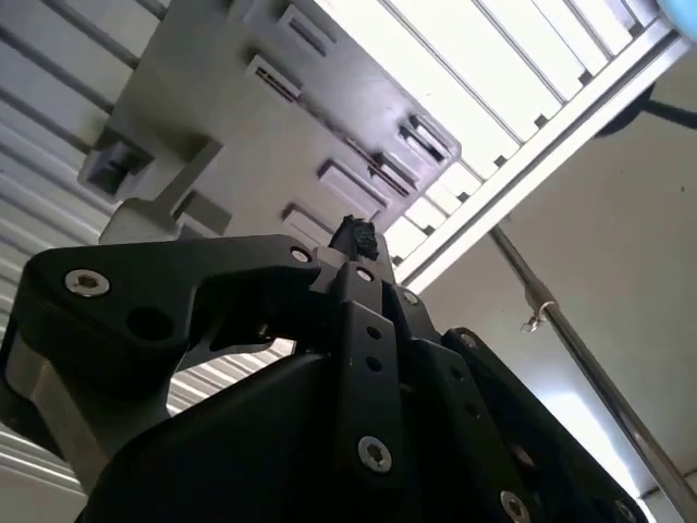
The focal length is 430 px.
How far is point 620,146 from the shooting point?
112.7 centimetres

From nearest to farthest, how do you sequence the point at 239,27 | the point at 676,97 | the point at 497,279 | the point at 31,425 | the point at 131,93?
the point at 31,425 < the point at 239,27 < the point at 131,93 < the point at 676,97 < the point at 497,279

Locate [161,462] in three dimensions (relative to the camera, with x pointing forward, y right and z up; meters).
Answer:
(0.055, -0.024, -0.026)

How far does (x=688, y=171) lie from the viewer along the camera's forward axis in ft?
3.84

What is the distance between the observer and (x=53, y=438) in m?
0.07

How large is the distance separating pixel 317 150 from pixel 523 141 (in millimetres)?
159

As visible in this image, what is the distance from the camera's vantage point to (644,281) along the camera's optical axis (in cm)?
136.2

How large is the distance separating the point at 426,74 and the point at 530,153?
0.345ft

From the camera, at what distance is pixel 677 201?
1.22 meters

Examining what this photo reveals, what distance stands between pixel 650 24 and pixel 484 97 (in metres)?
0.12

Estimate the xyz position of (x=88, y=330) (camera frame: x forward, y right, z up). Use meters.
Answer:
(0.063, -0.038, -0.010)

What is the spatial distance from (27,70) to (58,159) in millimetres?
64

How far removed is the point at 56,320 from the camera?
64 mm

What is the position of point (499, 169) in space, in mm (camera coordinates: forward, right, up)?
(343, 122, 73)

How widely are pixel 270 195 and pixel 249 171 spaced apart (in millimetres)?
24

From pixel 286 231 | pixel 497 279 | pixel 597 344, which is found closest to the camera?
pixel 286 231

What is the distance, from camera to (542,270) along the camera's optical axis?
1.33 metres

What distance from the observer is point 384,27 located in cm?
28.8

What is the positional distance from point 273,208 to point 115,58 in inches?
5.89

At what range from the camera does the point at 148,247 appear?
0.09 m

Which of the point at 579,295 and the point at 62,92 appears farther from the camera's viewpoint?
the point at 579,295

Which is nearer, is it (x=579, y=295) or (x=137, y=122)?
(x=137, y=122)

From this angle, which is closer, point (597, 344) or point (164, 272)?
point (164, 272)
